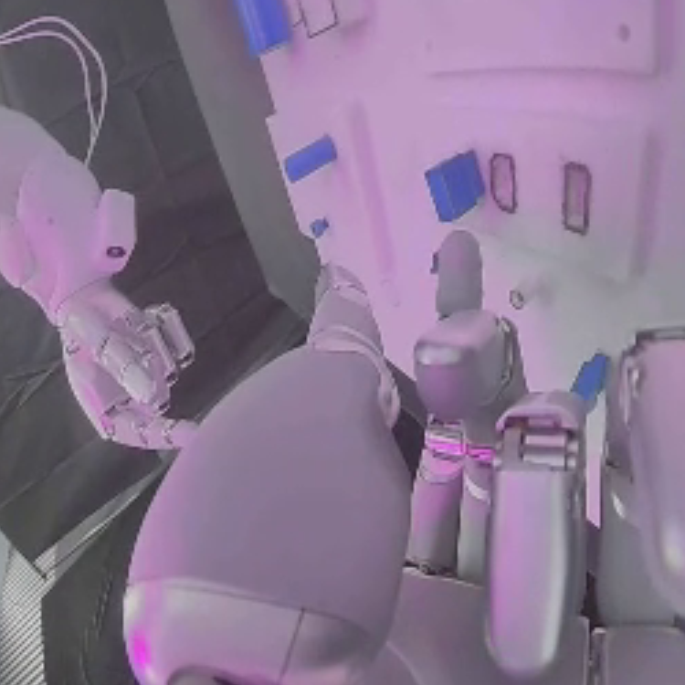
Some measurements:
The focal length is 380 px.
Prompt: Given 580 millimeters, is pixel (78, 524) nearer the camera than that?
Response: No.

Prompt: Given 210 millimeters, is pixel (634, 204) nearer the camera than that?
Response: Yes.

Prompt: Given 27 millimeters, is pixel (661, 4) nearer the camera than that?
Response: No.

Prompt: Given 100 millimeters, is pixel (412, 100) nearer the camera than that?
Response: No.

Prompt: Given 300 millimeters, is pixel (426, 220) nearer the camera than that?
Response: Yes.

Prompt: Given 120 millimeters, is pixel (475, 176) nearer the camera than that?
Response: No.

